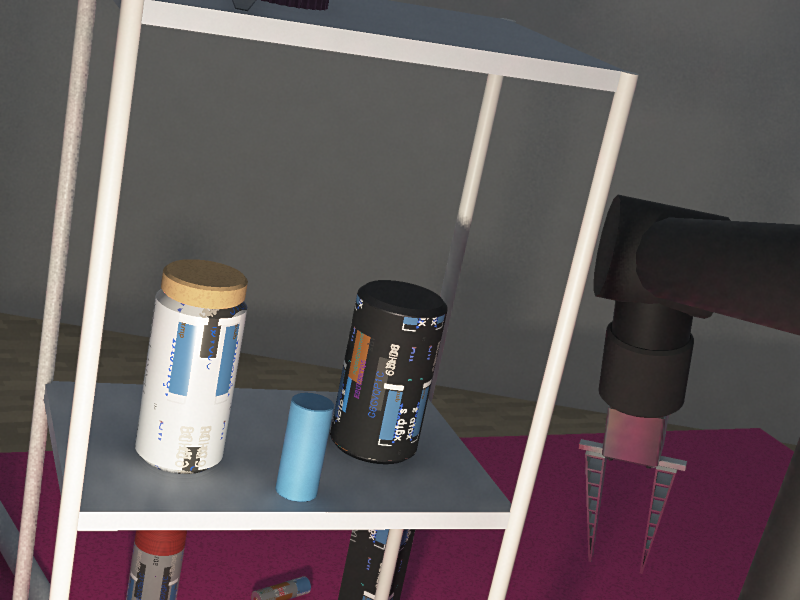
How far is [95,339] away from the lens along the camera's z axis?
737mm

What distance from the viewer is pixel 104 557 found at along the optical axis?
1.333 meters

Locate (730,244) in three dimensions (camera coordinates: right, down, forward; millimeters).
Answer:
(211, -35, 808)

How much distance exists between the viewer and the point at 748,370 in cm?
361.9

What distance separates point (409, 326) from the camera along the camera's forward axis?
0.884 meters

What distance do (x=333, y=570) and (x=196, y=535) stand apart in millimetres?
158

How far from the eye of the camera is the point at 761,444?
198.8cm

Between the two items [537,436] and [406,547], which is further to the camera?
[406,547]

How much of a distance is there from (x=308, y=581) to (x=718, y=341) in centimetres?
246.9

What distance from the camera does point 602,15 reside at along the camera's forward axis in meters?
3.272

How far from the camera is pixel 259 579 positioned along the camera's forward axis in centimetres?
135.1

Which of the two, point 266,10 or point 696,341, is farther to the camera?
point 696,341

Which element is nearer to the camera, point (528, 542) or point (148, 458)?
point (148, 458)

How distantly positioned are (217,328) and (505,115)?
261.5cm

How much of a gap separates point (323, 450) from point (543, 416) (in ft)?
0.497

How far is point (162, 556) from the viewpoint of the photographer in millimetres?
1188

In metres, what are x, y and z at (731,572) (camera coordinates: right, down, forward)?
(0.411, 0.338, 1.571)
